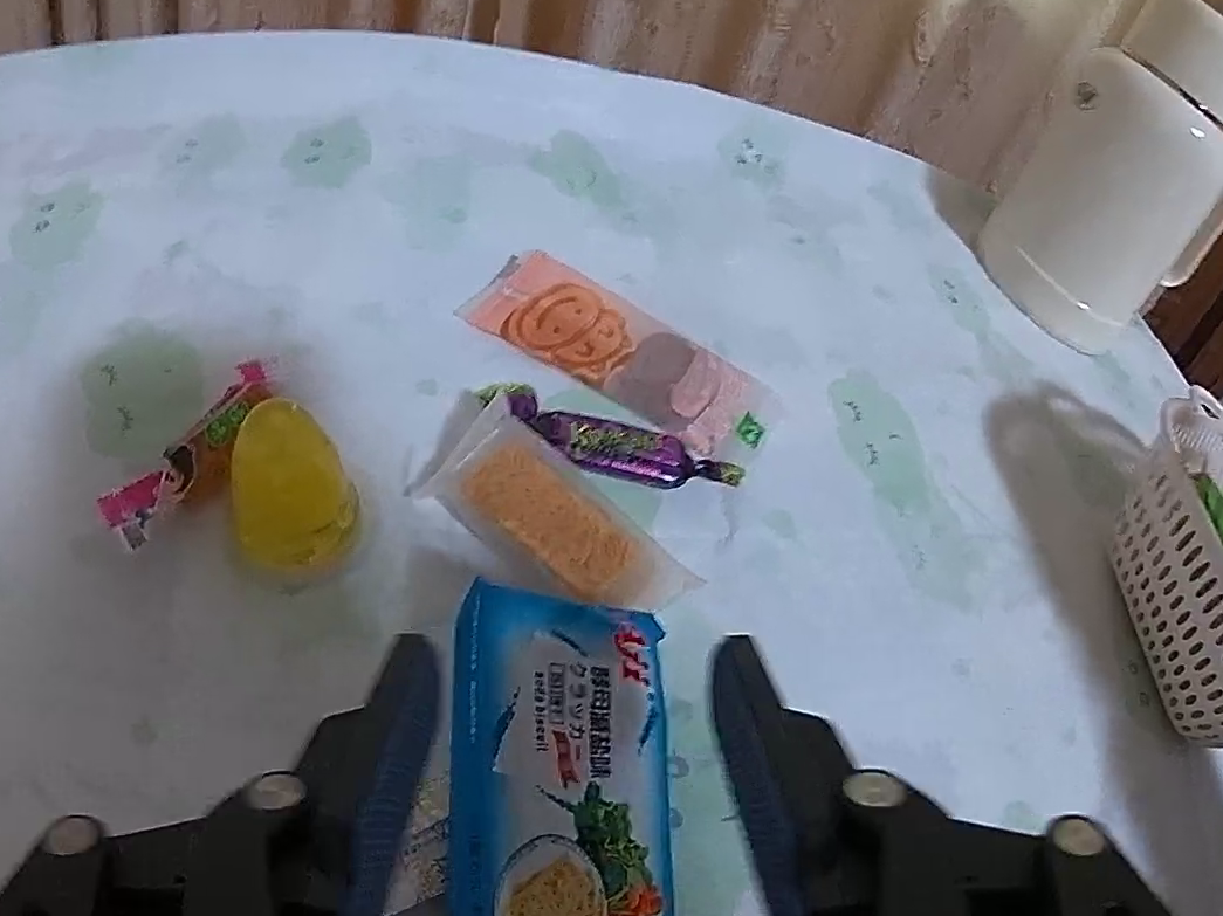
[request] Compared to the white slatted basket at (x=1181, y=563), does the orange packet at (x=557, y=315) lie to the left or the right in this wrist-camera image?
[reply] Left.
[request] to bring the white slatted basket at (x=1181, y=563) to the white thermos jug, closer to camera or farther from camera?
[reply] Farther.
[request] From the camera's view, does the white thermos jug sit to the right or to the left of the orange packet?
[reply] Right.
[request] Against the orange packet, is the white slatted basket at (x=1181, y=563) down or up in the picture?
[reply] Down.
